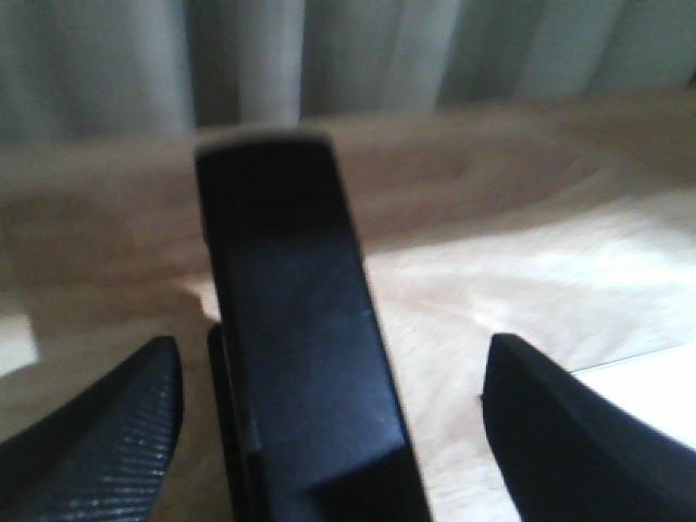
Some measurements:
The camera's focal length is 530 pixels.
**Question:** What's the horizontal offset of the light-wood top board at (489, 273) from the tool tip in this view? In centimetres, please.
**Answer:** That's 6.9 cm to the right.

**Question:** Need to align with the stapler at (288, 327): what's my horizontal and vertical correction? In centimetres, please.
**Answer:** The move is 1.1 cm to the left and 0.4 cm up.

**Question:** what is distance of the stapler at (288, 327) to the camera
In centimetres, please.
**Answer:** 13.0 cm, roughly.

